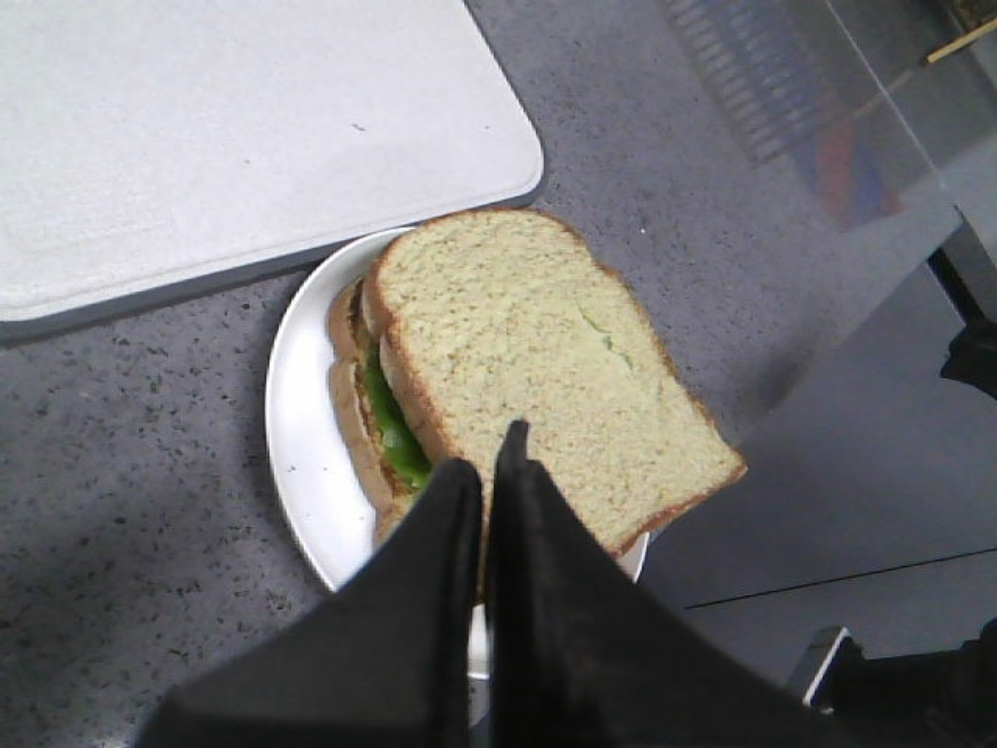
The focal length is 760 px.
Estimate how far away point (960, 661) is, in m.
0.50
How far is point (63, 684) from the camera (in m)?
0.21
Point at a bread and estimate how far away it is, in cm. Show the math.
Position in the image: (489, 310)
Opposite edges: (366, 490), (642, 309)
Size in the image = √((642 - 366)² + (490 - 309)²) = 330 px
Physical size ≈ 13.3 cm
Distance from the camera = focal length · physical size / size in the image = 760 · 13.3 / 330 = 30.6 cm
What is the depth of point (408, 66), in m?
0.39
